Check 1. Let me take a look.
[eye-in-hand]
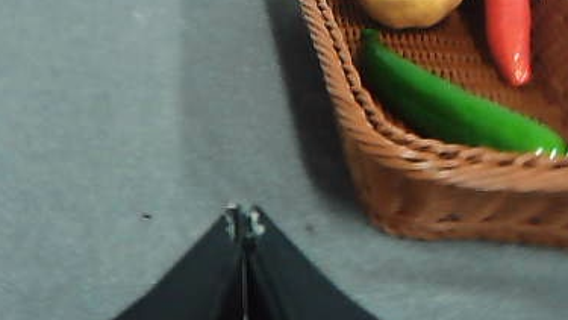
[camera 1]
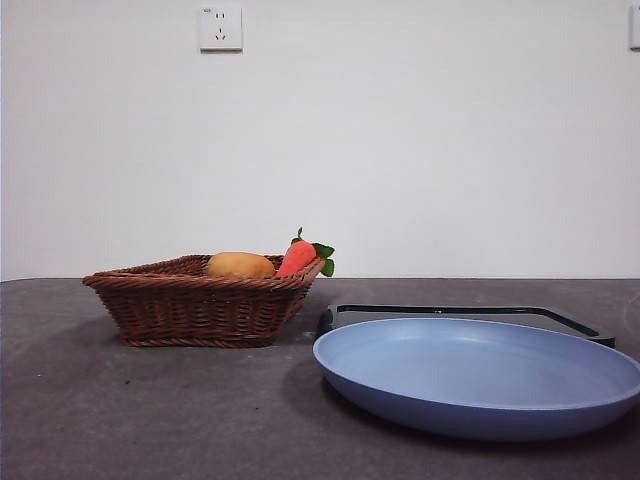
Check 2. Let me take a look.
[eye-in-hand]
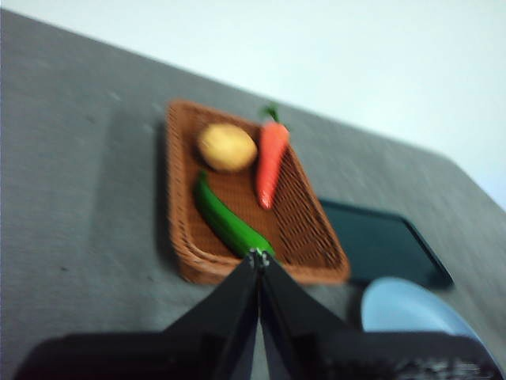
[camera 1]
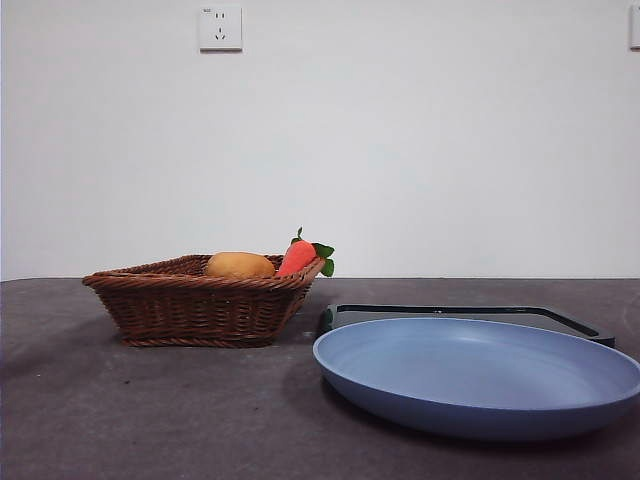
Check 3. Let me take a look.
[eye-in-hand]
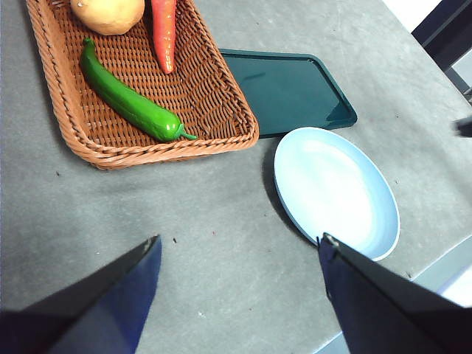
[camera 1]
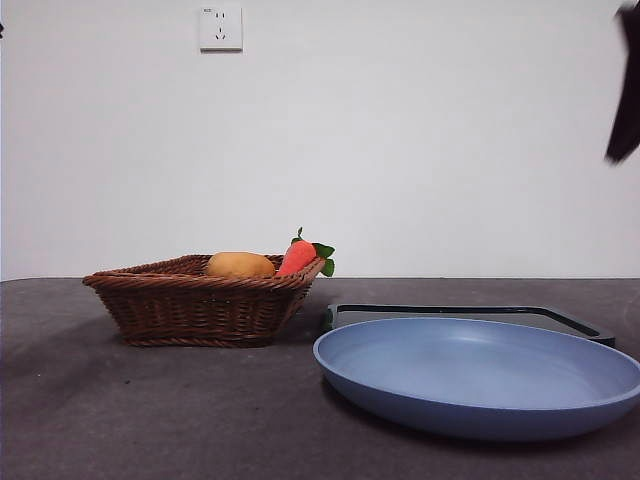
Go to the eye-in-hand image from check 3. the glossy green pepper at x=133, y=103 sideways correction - Left: 10.9 cm
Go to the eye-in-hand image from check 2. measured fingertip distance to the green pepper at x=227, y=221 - 26.0 cm
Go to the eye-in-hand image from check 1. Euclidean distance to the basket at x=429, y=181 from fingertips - 14.4 cm
